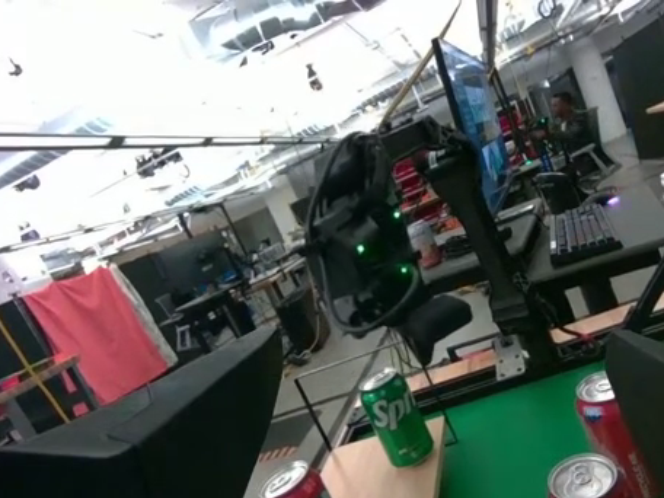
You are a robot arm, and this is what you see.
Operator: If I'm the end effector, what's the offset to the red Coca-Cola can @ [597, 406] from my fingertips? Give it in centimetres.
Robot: right: 17.9, then down: 23.1, then forward: 28.9
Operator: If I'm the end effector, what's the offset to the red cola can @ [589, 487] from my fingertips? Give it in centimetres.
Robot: right: 13.2, then down: 22.6, then forward: 18.4
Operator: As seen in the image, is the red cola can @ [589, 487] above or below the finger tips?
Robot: below
